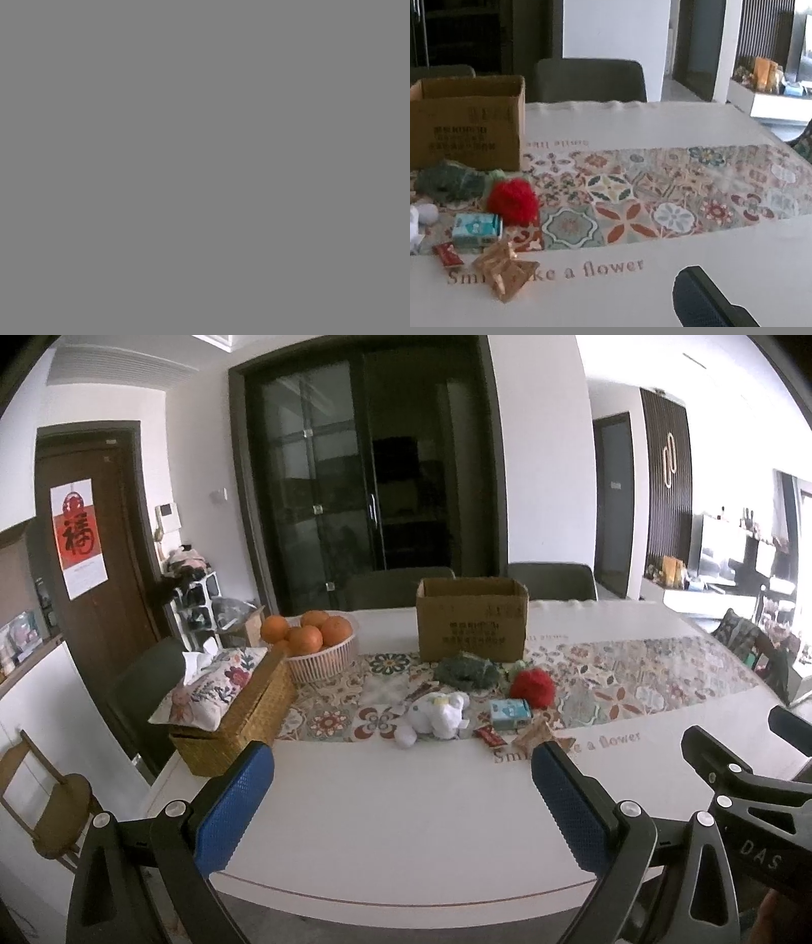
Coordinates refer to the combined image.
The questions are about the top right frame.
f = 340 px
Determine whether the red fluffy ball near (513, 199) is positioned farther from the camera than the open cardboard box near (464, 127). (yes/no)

No.

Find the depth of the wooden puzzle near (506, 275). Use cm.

40.8 cm.

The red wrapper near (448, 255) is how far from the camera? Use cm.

42.4 cm.

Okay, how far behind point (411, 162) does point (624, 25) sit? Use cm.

116.3 cm.

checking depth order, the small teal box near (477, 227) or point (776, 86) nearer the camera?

The small teal box near (477, 227).

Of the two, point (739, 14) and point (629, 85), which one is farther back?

Point (739, 14).

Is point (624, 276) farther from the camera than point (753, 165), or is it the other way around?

Point (753, 165).

